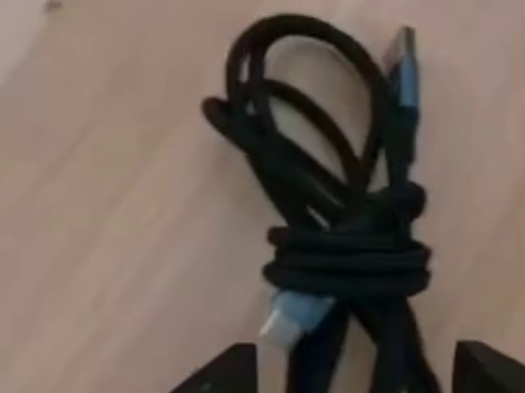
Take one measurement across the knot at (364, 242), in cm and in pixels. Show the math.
Real span ≈ 3.5 cm
Edges: (277, 249), (415, 239)
Span in the image = √((415 − 277)² + (249 − 239)²) = 138 px
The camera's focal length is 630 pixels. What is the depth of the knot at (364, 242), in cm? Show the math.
Depth = focal length × real span / span in the image = 630 × 3.5 / 138 = 16.0 cm
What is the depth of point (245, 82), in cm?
17.0
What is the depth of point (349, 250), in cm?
15.8
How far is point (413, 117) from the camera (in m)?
0.170
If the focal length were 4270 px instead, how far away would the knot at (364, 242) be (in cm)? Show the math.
Depth = focal length × real span / span in the image = 4270 × 3.5 / 138 = 108.3 cm
